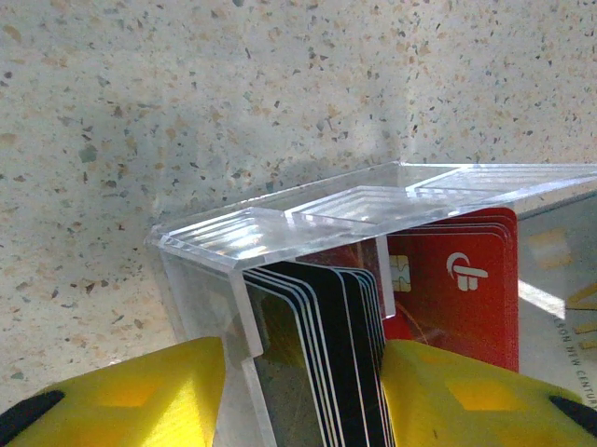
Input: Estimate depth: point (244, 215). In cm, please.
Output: Close to 11.6 centimetres.
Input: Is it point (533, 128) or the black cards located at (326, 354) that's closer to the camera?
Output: The nearer one is the black cards located at (326, 354).
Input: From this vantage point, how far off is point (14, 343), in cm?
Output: Roughly 10.4 centimetres from the viewpoint.
